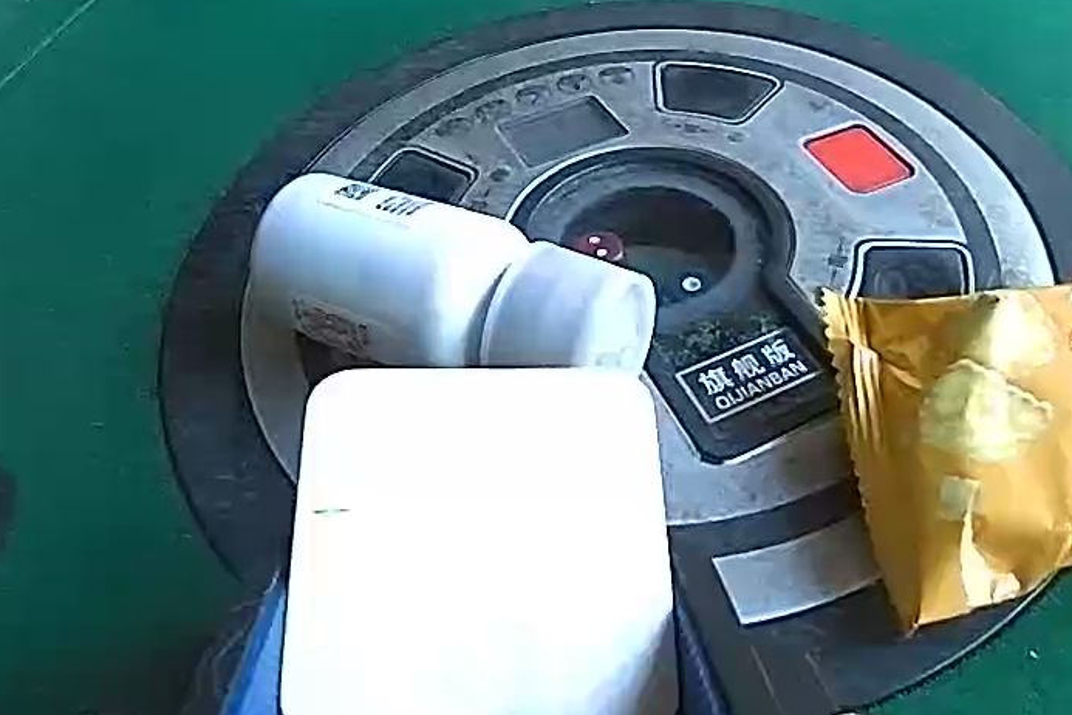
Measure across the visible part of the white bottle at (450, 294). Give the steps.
True size ~ 8.2 cm
Opposite edges: (253, 240), (647, 349)
Size in pixels = sqrt((647 - 253)**2 + (349 - 240)**2) = 409 px
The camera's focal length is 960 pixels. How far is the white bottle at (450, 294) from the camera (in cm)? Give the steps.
Distance from the camera = focal length * true size / size in pixels = 960 * 8.2 / 409 = 19.2 cm
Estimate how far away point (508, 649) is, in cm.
10.2
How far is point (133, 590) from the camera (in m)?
0.175
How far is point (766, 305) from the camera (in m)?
0.200
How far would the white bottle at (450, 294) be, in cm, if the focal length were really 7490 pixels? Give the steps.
Distance from the camera = focal length * true size / size in pixels = 7490 * 8.2 / 409 = 150.2 cm
